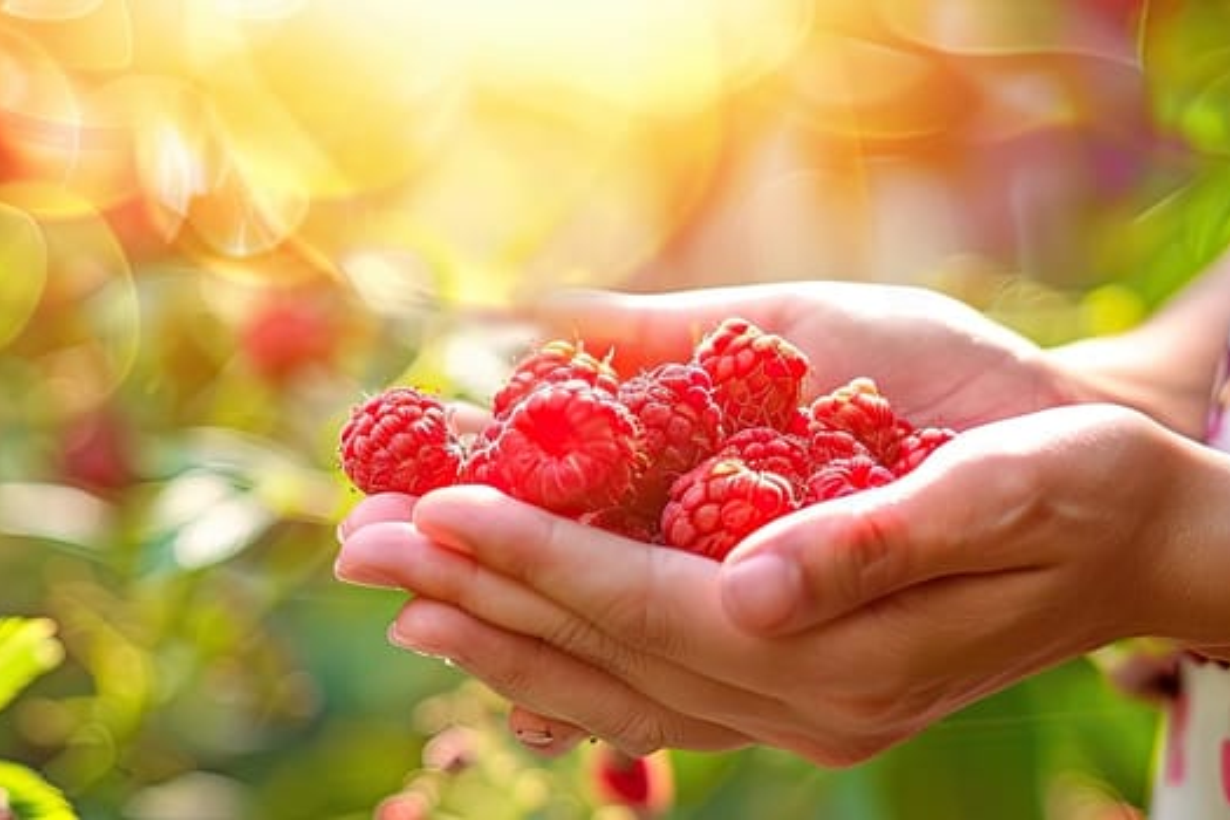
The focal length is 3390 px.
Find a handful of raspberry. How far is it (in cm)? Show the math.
Position in the image: (647, 441)
Edges: (343, 446), (952, 436)
Span in the image = sqrt((952 - 343)^2 + (446 - 436)^2) = 609 px
True span ≈ 12.3 cm
Distance from the camera = focal length * true span / span in the image = 3390 * 12.3 / 609 = 68.5 cm
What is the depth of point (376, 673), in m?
0.90
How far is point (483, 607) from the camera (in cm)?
63.4
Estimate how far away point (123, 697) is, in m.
0.87
